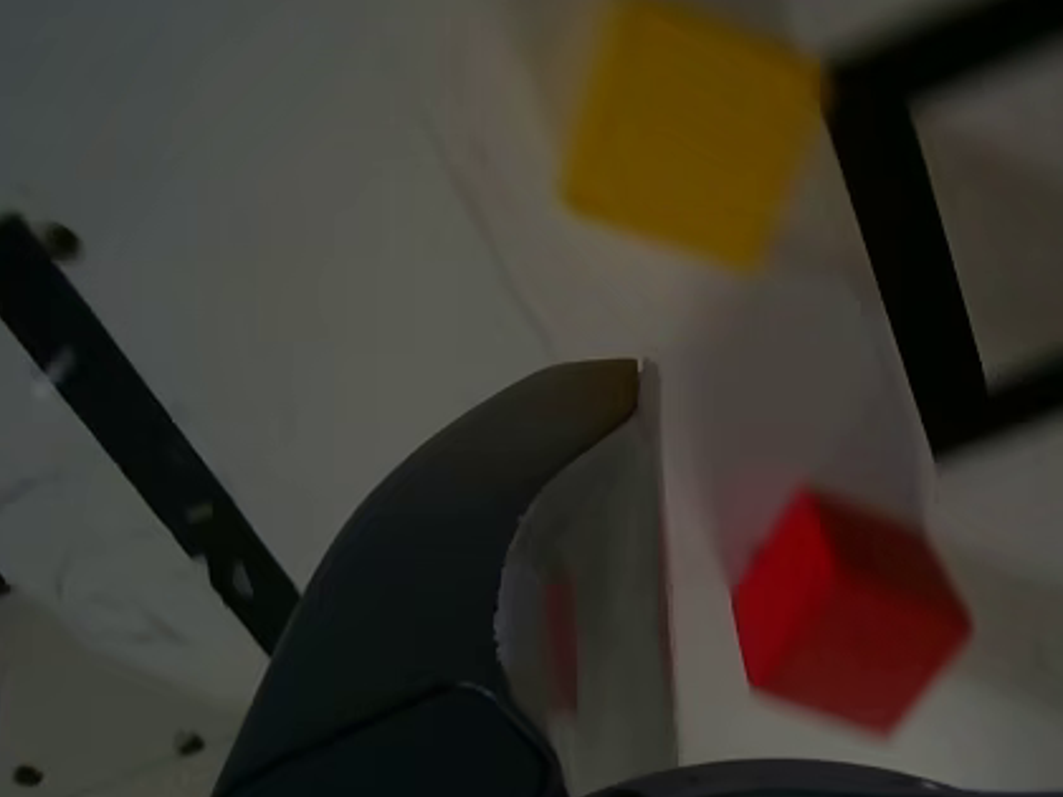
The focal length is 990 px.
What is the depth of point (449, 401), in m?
0.243
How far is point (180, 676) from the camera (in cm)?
27.9
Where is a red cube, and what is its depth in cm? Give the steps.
Location: (851, 613)
Endpoints: (746, 569), (950, 659)
Apparent size = √((950 - 746)² + (659 - 569)²) = 223 px
Physical size ≈ 5.7 cm
Distance from the camera = focal length × physical size / apparent size = 990 × 5.7 / 223 = 25.3 cm
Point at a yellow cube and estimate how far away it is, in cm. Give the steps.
Location: (689, 125)
Endpoints: (650, 238), (726, 21)
Apparent size = √((726 - 650)² + (238 - 21)²) = 230 px
Physical size ≈ 4.0 cm
Distance from the camera = focal length × physical size / apparent size = 990 × 4.0 / 230 = 17.2 cm
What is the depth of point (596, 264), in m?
0.229
